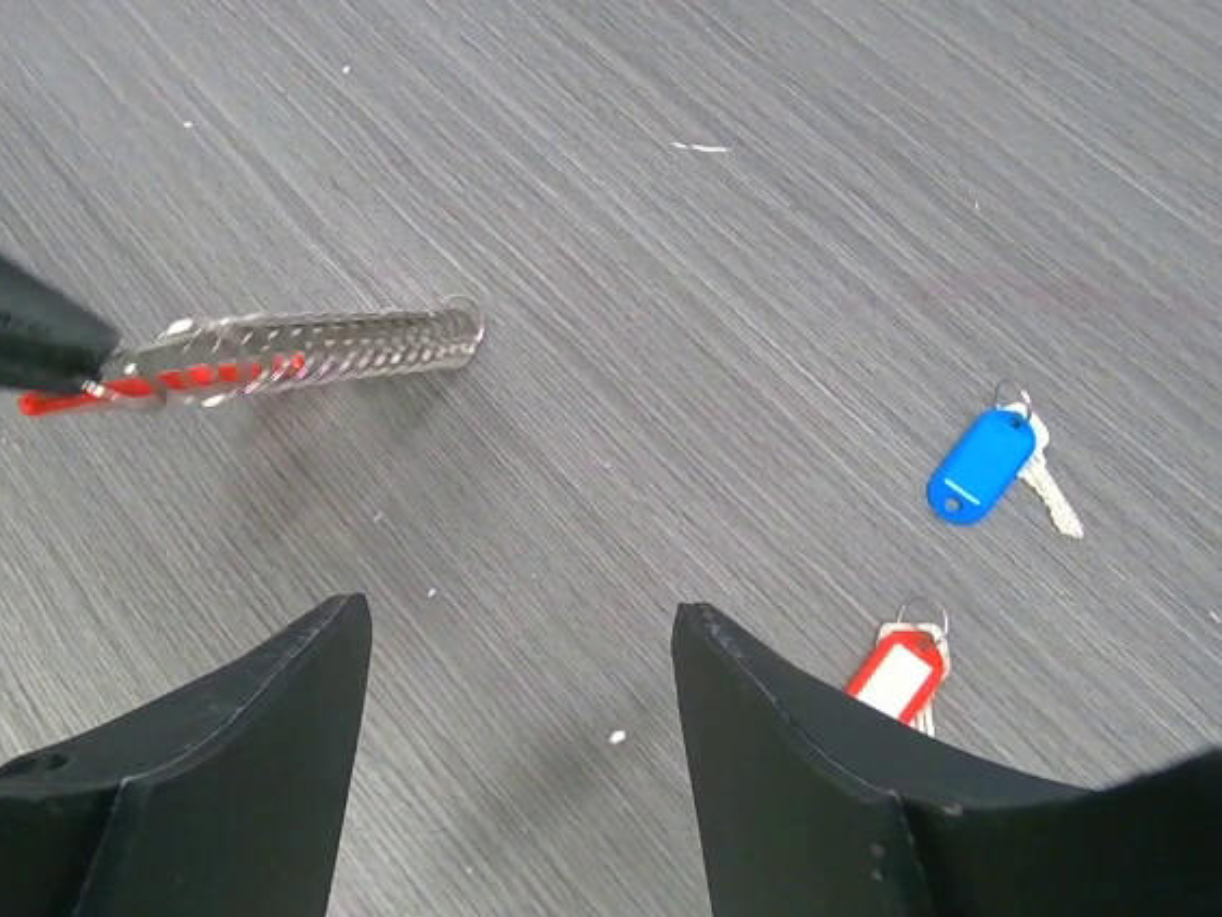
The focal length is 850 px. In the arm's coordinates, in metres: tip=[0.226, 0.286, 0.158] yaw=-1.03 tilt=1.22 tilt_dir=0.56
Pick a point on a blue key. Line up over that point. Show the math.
Blue key: at (978, 470)
Going straight down, the gripper lands at: (544, 718)
Offset right in the image ~ 0.154 m
Offset up in the image ~ 0.085 m
Image right, in the arm's axes = (cos(yaw), sin(yaw)) = (cos(-1.03), sin(-1.03)) = (0.515, -0.857)
Image up, in the arm's axes = (-sin(yaw), cos(yaw)) = (0.857, 0.515)
Move = offset right * image right + offset up * image up = 0.154 * (0.515, -0.857) + 0.085 * (0.857, 0.515) = (0.152, -0.088) m
Target = tip + move = (0.226, 0.286) + (0.152, -0.088) = (0.378, 0.198) m
Distance to move = sqrt(0.152**2 + (-0.088)**2) = 0.176 m
Already lined up (within 0.02 m)? 0.176 >= 0.02, so no
